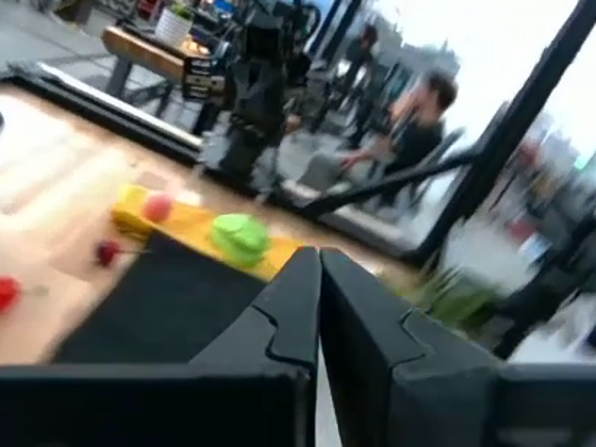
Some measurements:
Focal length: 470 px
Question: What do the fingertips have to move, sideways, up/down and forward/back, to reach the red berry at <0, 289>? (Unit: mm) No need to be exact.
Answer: left: 197 mm, down: 111 mm and forward: 170 mm

